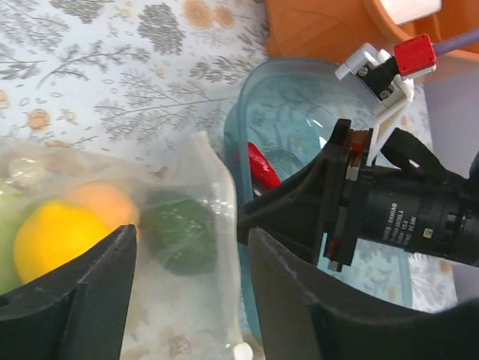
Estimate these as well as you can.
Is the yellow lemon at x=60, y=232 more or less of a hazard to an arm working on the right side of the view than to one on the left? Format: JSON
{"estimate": "less"}
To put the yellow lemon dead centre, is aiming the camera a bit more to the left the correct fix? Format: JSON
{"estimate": "yes"}
